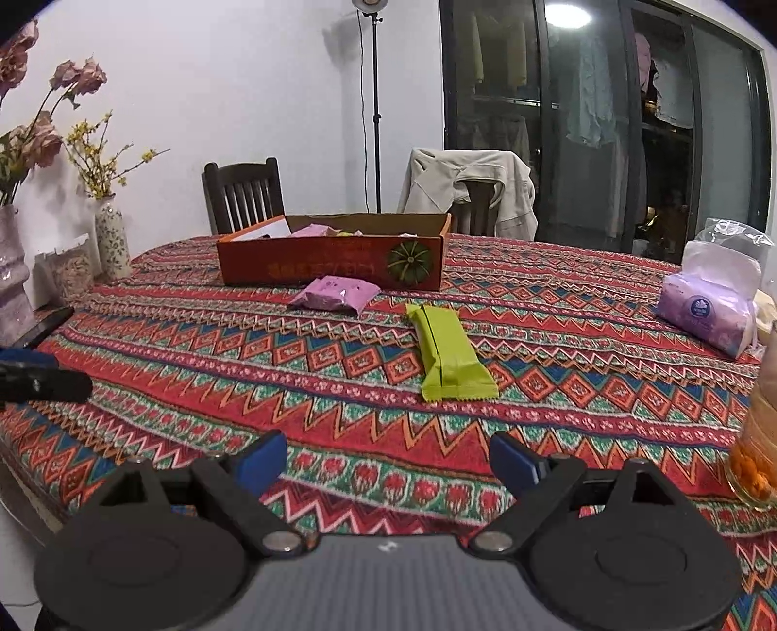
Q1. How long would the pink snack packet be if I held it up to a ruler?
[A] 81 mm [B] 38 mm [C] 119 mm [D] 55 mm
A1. A

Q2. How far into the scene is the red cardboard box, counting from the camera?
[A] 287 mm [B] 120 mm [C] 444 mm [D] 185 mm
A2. C

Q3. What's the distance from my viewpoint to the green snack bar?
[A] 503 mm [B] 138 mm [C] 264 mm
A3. C

